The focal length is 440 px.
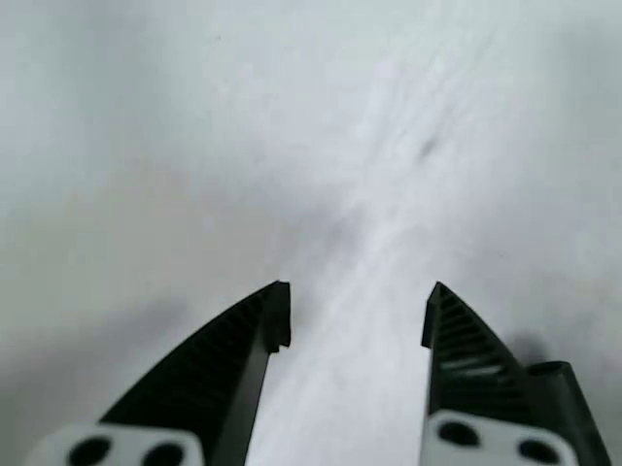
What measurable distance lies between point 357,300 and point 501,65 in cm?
11.4

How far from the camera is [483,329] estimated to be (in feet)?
0.352

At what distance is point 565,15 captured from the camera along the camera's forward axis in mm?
188

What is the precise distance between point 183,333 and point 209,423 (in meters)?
0.082

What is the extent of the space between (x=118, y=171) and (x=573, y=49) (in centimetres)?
19.3

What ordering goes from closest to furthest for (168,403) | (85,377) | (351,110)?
(168,403) < (85,377) < (351,110)

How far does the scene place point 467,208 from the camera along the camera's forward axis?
0.559 feet

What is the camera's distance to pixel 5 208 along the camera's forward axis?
6.47 inches

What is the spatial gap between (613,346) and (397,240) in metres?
0.089

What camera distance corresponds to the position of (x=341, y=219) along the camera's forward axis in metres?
0.168

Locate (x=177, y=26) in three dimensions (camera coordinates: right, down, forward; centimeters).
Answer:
(-5.5, -8.4, 18.0)

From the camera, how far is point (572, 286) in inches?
6.54

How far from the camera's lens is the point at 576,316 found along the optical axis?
164 mm

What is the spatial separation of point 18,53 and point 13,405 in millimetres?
135

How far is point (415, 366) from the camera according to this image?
159 millimetres

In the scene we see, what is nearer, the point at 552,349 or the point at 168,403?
the point at 168,403

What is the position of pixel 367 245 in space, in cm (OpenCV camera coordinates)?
(2.2, 0.4, 16.6)

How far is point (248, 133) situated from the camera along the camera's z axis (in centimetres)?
17.3

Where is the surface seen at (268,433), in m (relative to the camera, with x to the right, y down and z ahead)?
(-0.015, 0.070, 0.154)

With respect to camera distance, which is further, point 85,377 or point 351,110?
point 351,110

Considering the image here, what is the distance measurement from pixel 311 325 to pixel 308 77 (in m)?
0.099

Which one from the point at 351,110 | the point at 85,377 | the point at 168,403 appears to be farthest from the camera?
the point at 351,110
